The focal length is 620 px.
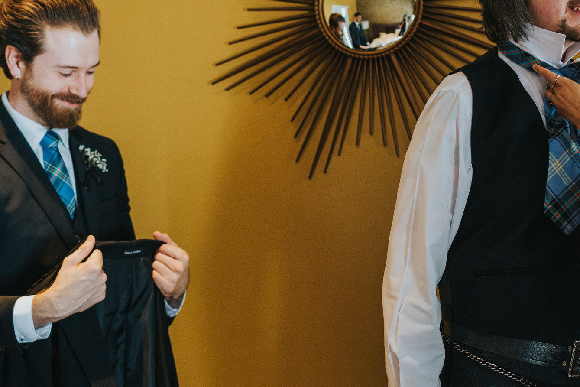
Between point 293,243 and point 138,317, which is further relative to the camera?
point 293,243

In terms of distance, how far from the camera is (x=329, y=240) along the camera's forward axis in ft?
6.72

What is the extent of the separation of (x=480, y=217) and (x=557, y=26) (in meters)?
0.45

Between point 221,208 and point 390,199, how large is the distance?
0.56 m

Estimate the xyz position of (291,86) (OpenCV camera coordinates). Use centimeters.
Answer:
(1, -35, 203)

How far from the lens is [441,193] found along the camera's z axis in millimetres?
1231

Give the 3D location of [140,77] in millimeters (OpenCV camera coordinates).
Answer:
(-488, -391, 2141)

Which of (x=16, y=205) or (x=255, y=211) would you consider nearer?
(x=16, y=205)

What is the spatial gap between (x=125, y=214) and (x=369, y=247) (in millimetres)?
743

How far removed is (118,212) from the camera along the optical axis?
1.79 meters

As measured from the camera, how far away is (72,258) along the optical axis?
4.62ft

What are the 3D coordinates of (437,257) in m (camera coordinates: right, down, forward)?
(0.30, 0.13, 1.25)

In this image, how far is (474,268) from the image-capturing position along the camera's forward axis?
1270mm

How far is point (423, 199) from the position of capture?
123cm

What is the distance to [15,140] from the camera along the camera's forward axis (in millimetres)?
1541

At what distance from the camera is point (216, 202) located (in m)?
2.13

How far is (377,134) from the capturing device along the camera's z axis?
198cm

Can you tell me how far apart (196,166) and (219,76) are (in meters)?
0.31

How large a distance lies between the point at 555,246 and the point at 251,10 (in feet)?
4.15

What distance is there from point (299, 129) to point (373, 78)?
29 centimetres
